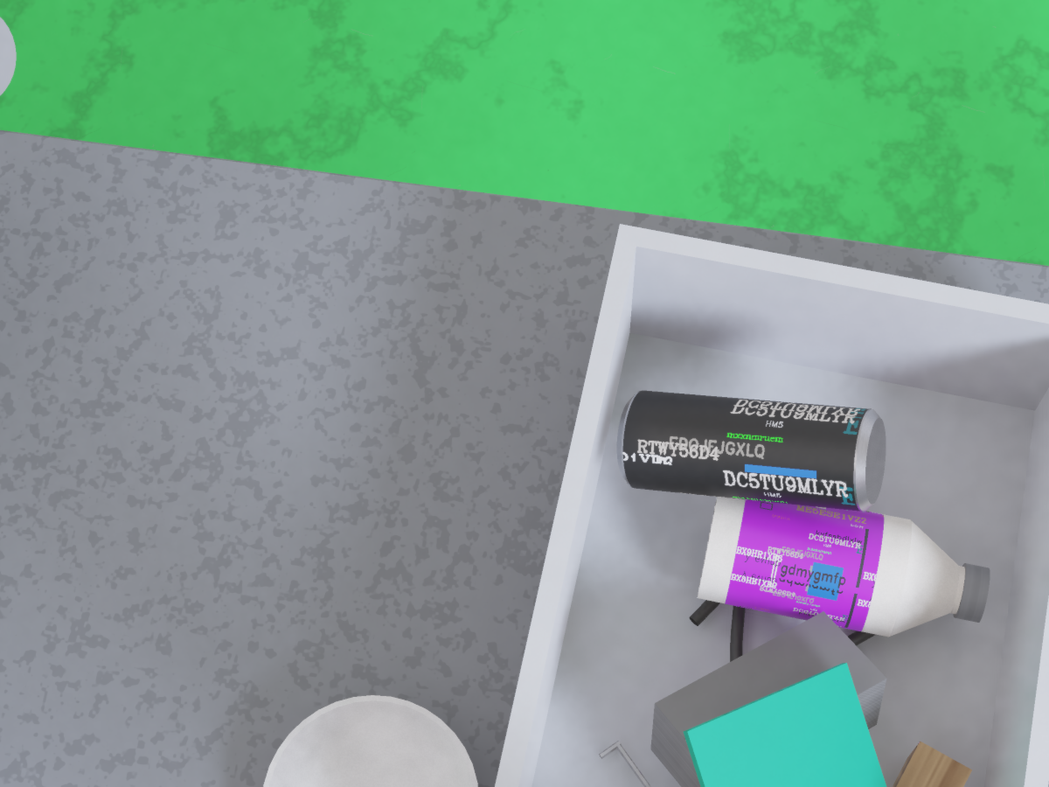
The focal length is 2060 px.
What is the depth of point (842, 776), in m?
1.036
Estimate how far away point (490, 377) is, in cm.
120.0
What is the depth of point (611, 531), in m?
1.161
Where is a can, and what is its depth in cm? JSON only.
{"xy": [753, 449], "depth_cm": 105.8}
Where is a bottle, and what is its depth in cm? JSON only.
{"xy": [836, 567], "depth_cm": 108.1}
